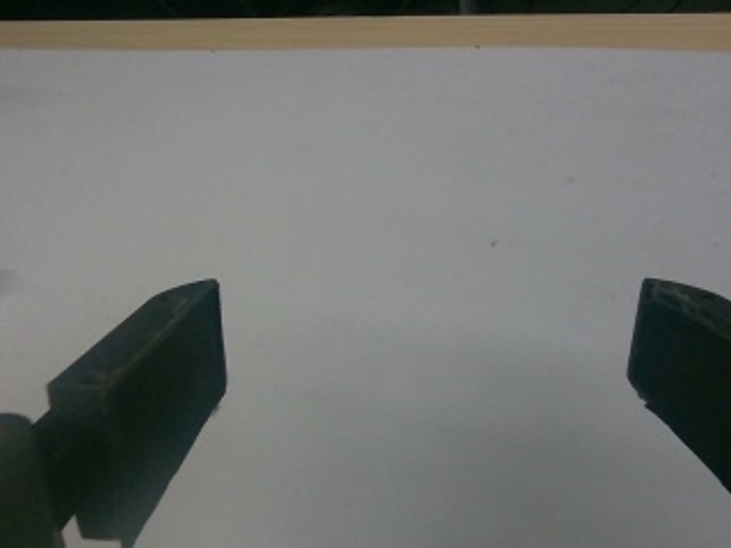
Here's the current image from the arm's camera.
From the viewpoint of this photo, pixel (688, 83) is 0.261 metres away.
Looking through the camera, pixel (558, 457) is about 0.153 metres away.
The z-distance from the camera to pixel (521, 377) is 0.172 metres.
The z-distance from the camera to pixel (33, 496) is 0.053 metres.
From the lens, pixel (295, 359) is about 0.192 metres away.
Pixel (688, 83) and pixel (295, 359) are 0.253 metres apart.
